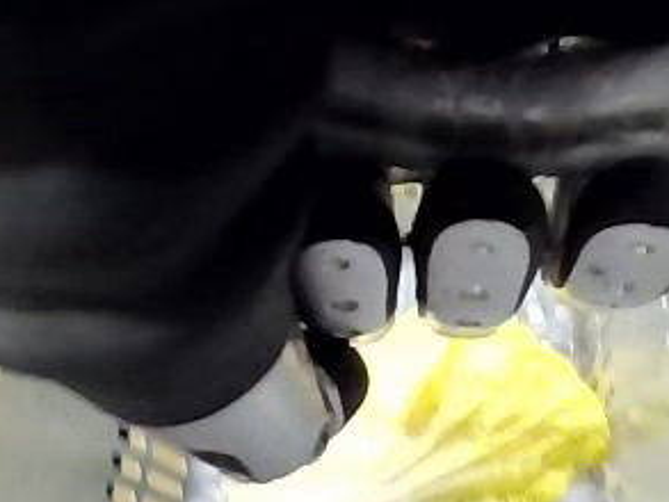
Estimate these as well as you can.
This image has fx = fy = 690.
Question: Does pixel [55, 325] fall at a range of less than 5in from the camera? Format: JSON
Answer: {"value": true}

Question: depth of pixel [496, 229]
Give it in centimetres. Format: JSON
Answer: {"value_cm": 8.0}

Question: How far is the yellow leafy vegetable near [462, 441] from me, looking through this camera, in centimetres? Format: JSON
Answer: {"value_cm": 29.5}

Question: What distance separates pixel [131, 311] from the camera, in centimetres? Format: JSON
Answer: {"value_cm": 6.2}

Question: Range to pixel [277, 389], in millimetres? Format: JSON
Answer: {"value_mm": 86}

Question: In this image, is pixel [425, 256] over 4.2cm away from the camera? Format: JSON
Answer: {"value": true}

